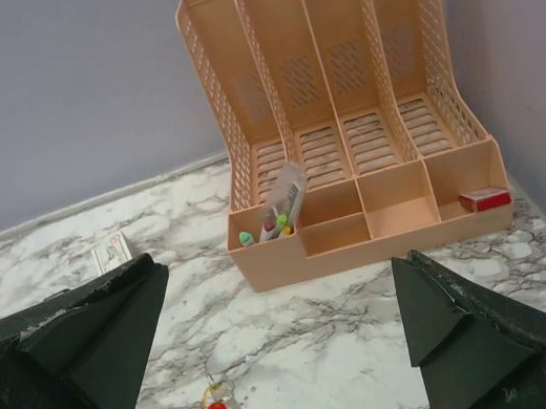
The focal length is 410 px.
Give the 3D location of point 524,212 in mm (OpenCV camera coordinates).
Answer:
(302, 9, 476)

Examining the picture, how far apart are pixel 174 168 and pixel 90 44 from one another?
0.839ft

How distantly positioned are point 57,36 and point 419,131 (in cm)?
56.2

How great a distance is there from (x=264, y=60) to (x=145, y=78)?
198mm

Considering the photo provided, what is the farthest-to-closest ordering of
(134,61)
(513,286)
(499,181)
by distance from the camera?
1. (134,61)
2. (499,181)
3. (513,286)

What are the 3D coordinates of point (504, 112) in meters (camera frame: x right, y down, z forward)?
(0.310, -0.123, 0.534)

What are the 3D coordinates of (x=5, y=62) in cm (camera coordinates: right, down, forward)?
(-40.3, -21.5, 63.7)

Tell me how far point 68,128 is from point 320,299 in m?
0.530

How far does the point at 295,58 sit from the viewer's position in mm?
640

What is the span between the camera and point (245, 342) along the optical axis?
1.588ft

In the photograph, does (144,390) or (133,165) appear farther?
(133,165)

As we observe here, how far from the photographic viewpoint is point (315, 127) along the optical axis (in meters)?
0.721

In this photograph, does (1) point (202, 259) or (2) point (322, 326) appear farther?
(1) point (202, 259)

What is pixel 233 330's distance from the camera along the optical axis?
502 mm

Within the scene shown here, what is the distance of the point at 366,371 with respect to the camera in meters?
0.413

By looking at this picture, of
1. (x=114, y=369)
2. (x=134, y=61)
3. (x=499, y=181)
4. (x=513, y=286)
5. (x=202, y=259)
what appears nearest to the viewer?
(x=114, y=369)

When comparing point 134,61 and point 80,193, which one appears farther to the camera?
point 80,193

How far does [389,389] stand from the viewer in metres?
0.394

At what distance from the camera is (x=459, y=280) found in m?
0.106

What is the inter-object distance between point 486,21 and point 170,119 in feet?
1.674

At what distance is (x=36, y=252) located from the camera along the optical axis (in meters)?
0.758

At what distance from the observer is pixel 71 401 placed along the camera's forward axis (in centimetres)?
9.2

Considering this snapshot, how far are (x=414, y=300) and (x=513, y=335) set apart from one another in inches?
2.28
